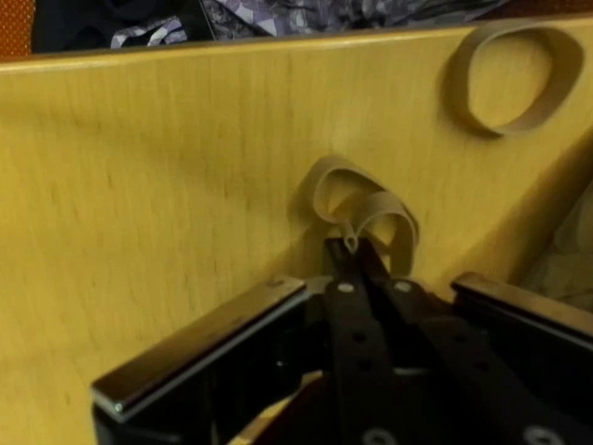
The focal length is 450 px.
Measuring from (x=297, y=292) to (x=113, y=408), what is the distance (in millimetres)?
56

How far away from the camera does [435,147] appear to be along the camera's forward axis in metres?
0.177

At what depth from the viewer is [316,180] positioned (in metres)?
0.167

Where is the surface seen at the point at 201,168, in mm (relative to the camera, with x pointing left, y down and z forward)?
(35, -20, 163)

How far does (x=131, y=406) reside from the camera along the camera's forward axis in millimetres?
81

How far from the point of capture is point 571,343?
10.5 cm

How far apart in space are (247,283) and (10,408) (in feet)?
0.391

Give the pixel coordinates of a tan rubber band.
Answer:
(388,201)

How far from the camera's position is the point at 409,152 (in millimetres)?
176

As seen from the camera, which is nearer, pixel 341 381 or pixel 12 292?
pixel 341 381

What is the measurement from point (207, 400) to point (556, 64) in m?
0.166

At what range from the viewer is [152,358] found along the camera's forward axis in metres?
0.094

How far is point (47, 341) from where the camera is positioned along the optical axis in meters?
0.182

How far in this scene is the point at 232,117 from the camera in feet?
0.517

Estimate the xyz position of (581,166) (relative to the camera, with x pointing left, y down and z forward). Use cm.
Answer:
(-11.7, -2.3, 19.4)

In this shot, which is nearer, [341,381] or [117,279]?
[341,381]

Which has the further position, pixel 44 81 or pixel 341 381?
pixel 44 81

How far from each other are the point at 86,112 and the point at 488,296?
135 mm

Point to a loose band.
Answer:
[567,68]
